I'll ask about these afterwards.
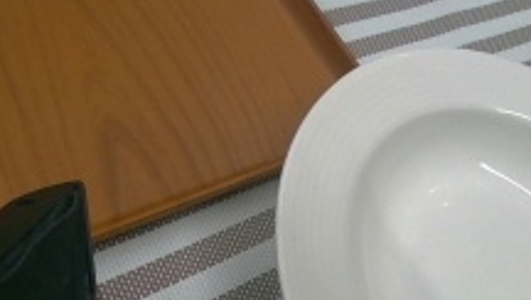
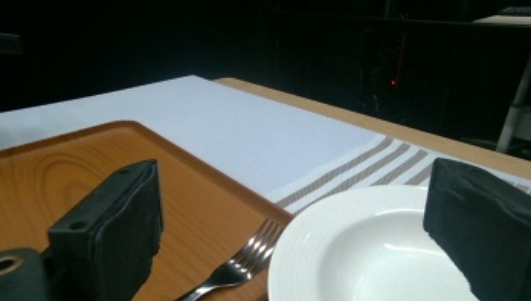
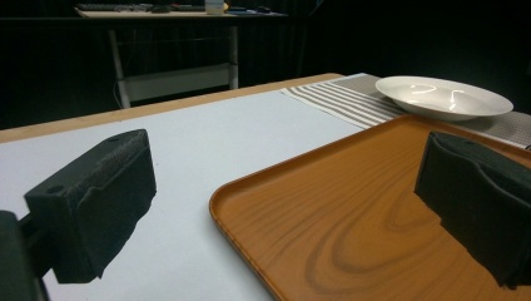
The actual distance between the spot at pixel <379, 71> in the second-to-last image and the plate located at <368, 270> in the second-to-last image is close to 176.0 cm.
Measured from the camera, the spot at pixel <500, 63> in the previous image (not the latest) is 144.4 cm away.
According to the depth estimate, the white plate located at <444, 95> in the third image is 51.3 cm from the camera.
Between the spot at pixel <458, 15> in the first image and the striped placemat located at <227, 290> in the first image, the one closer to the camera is the striped placemat located at <227, 290> in the first image.
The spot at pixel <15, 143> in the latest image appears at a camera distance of 33.7 cm.
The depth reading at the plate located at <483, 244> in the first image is 23.1 cm.
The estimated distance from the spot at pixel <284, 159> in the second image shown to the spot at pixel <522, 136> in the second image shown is 149.7 cm.
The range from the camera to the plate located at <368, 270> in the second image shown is 22.7 cm.
